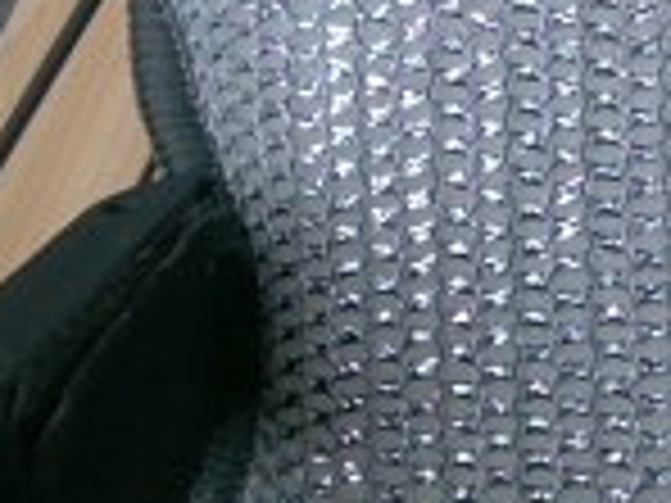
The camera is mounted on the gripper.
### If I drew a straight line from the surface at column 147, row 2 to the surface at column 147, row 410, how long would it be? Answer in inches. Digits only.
1.4

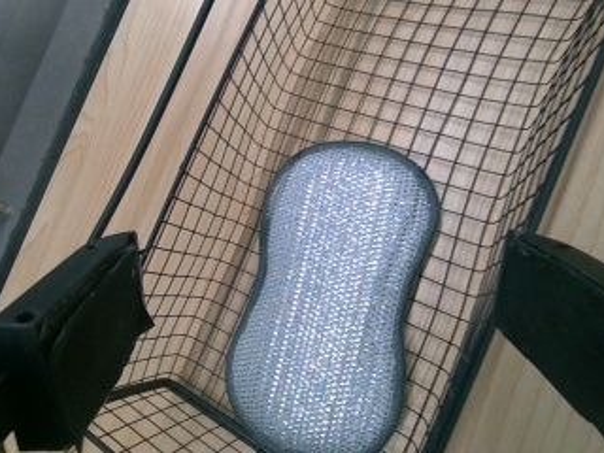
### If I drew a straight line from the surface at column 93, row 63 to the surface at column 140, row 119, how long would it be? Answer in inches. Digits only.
39.2

